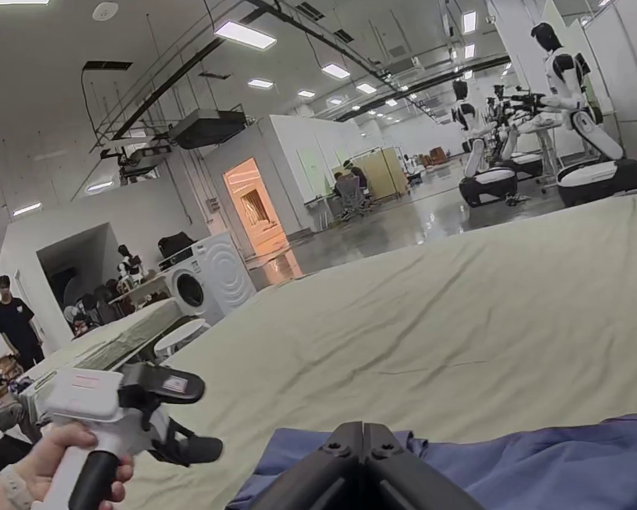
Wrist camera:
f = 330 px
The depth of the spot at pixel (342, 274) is 122.4 centimetres.
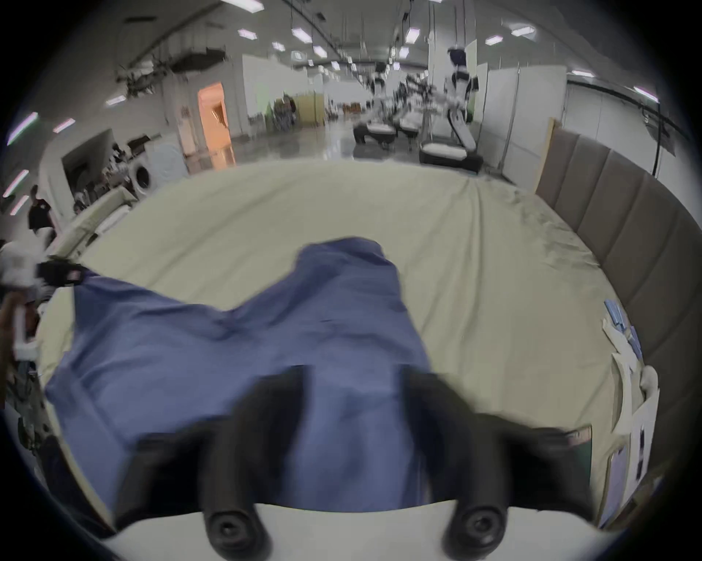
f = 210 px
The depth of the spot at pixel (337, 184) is 52.1 centimetres.
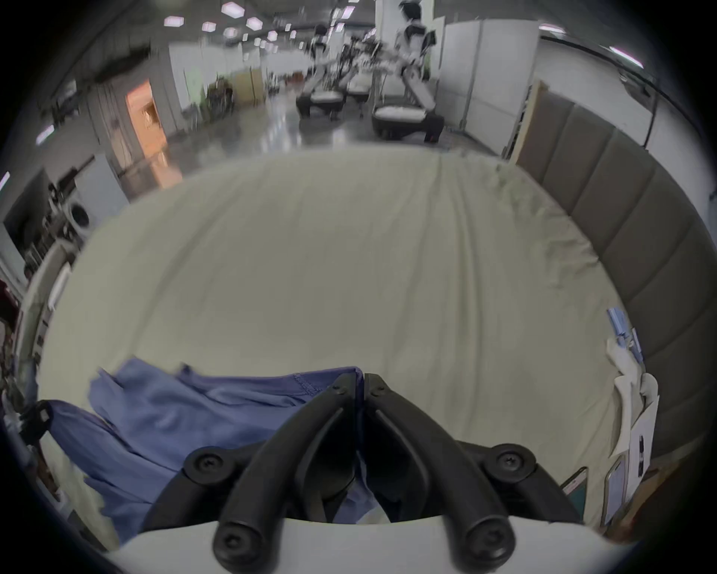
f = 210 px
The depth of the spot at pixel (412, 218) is 34.7 centimetres.
